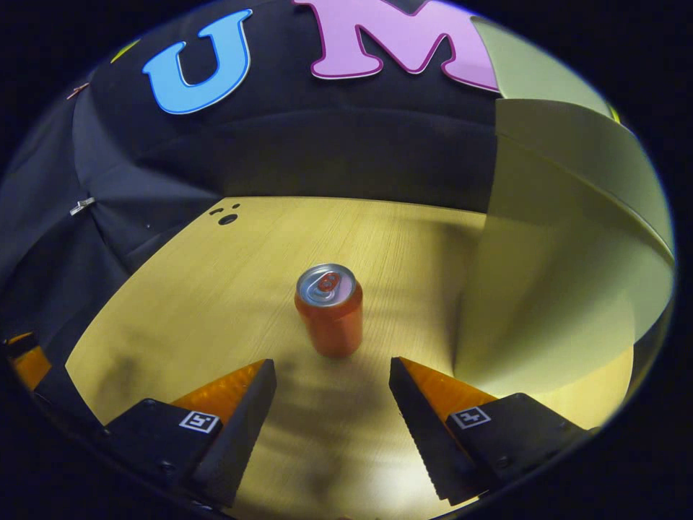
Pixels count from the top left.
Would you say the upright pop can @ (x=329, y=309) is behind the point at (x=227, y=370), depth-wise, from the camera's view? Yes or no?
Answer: no
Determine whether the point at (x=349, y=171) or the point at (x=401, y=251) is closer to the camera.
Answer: point at (x=401, y=251)
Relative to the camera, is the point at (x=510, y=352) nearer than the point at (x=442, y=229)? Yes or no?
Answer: yes
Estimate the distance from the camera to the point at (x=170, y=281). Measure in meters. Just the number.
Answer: 0.386
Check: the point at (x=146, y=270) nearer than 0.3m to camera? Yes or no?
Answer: no
